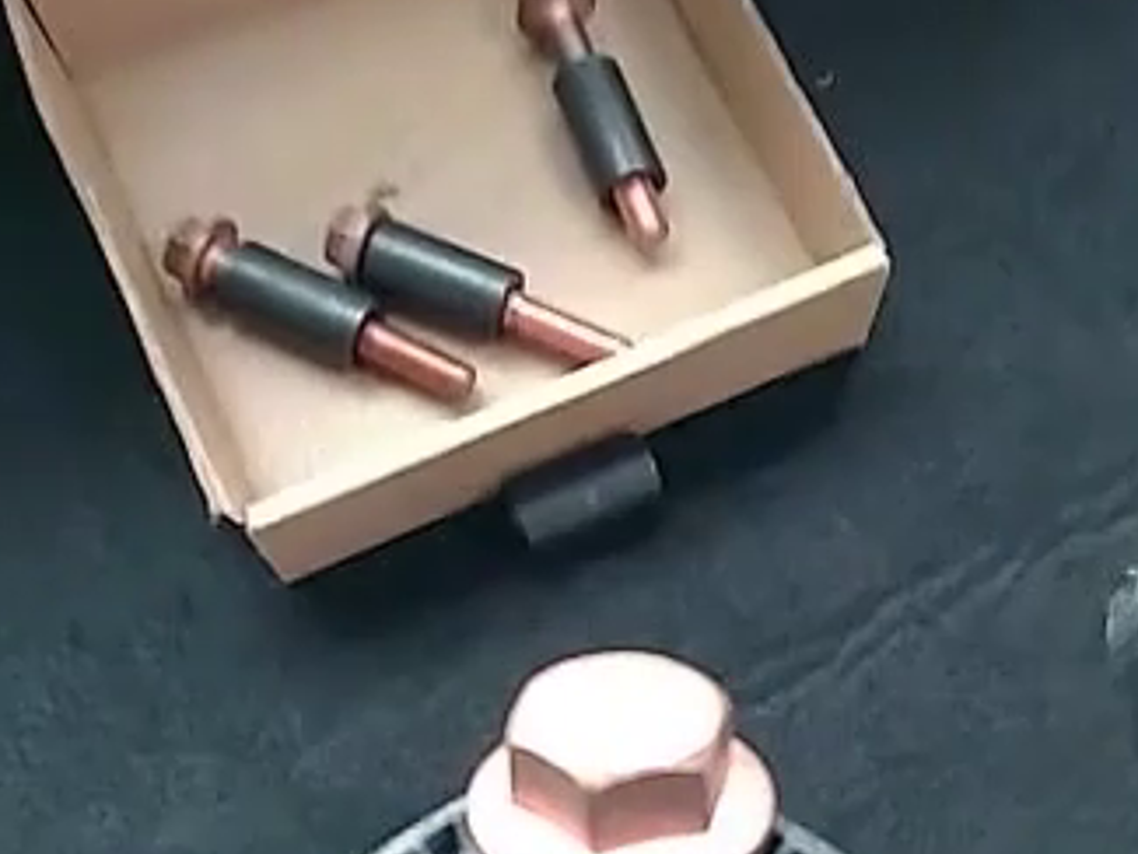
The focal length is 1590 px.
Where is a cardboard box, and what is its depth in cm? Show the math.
Position in the image: (267, 33)
Edges: (112, 268), (750, 5)
Span in the image = √((750 − 112)² + (268 − 5)²) = 690 px
Real span ≈ 16.3 cm
Depth = focal length × real span ÷ span in the image = 1590 × 16.3 ÷ 690 = 37.6 cm
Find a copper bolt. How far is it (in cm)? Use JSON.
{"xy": [625, 803], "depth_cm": 11.8}
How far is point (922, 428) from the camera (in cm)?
39.4
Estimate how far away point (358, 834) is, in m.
0.345
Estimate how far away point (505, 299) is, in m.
0.377
